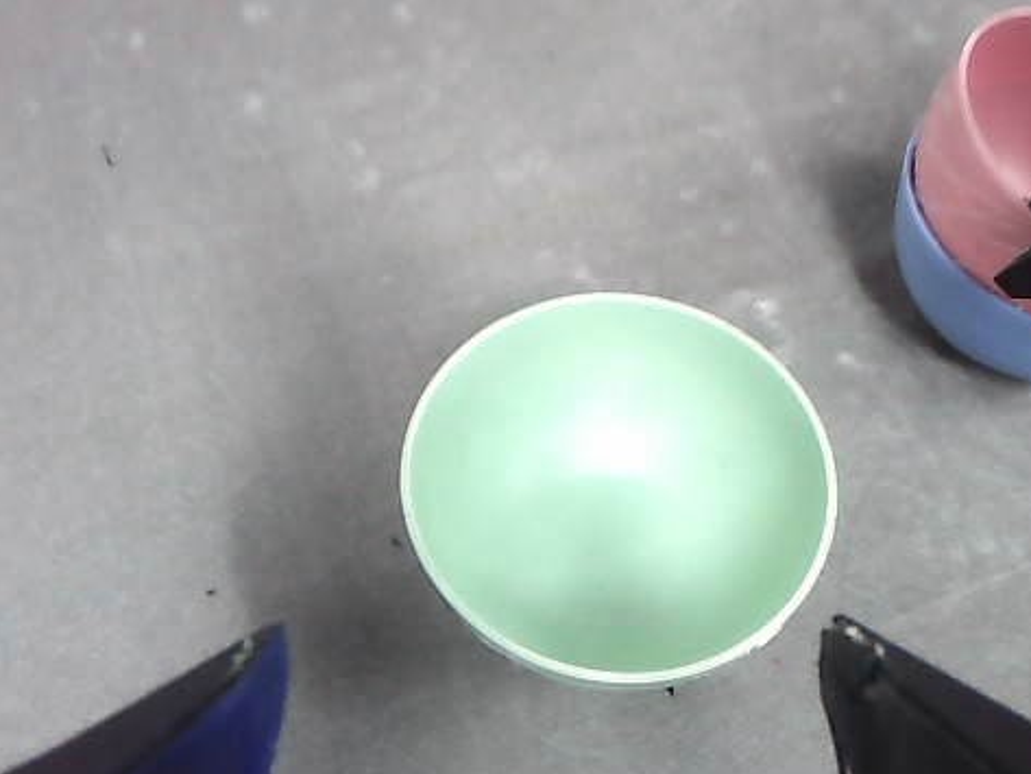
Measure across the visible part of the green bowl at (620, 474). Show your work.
True size: about 14.9 cm
Edges: (402, 489), (833, 489)
Size in the image = 833 - 402 = 431 px
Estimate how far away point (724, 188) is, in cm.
51.2
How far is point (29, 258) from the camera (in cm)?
47.5
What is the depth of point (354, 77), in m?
0.54
